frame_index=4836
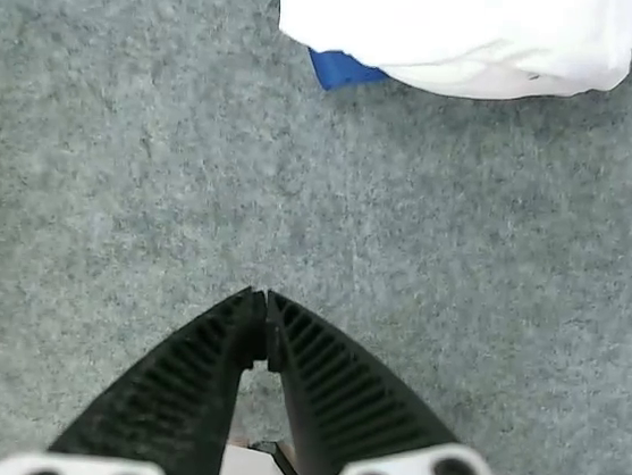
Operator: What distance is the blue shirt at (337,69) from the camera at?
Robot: Along the camera's viewing axis, the blue shirt at (337,69) is 22.7 cm out.
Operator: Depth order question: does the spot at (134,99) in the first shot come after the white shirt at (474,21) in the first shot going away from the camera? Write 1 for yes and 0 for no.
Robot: 1
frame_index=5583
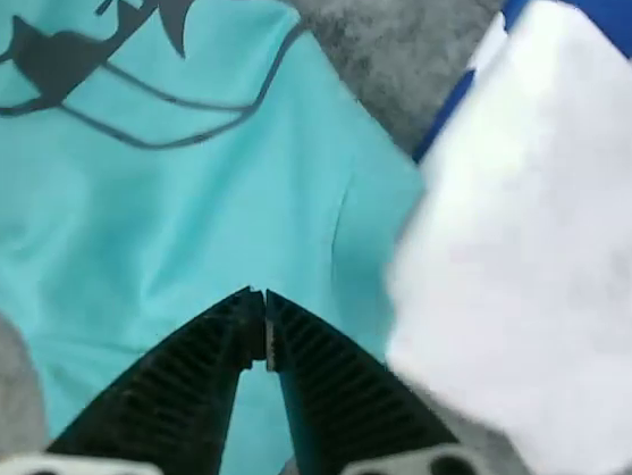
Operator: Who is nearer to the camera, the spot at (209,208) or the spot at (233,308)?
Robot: Weighing the spot at (209,208) against the spot at (233,308) for camera distance, the nearer is the spot at (233,308).
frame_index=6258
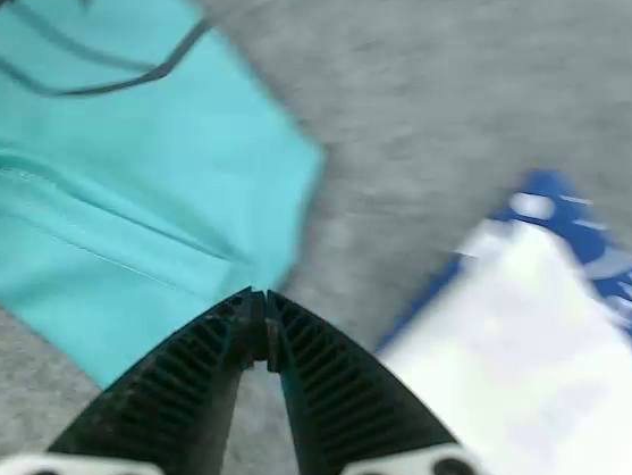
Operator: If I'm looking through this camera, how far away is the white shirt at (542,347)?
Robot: Measured from the camera, the white shirt at (542,347) is 23.7 cm away.
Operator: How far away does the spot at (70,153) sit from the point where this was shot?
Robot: The spot at (70,153) has a depth from the camera of 20.4 cm.
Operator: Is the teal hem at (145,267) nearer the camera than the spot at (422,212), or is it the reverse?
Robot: Of the two, the teal hem at (145,267) and the spot at (422,212), the one nearest the camera is the teal hem at (145,267).
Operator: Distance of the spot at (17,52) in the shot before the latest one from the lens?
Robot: The depth of the spot at (17,52) in the shot before the latest one is 17.7 cm.
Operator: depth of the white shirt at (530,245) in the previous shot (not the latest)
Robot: In camera coordinates, the white shirt at (530,245) in the previous shot (not the latest) has a depth of 18.1 cm.
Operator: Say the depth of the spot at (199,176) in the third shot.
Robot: The distance from the camera to the spot at (199,176) in the third shot is 21.8 cm.
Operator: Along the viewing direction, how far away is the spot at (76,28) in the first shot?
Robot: The spot at (76,28) in the first shot appears at a camera distance of 23.5 cm.
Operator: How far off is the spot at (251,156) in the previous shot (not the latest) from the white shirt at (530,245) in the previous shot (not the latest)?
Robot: Going straight from the white shirt at (530,245) in the previous shot (not the latest) to the spot at (251,156) in the previous shot (not the latest) covers 10.6 cm.
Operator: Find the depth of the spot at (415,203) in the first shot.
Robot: The z-distance from the camera to the spot at (415,203) in the first shot is 25.4 cm.
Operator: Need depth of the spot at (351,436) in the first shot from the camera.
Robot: The distance between the lens and the spot at (351,436) in the first shot is 8.8 cm.
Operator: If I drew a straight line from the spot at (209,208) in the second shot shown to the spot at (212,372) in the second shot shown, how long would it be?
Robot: distance from the spot at (209,208) in the second shot shown to the spot at (212,372) in the second shot shown is roughly 10.9 cm
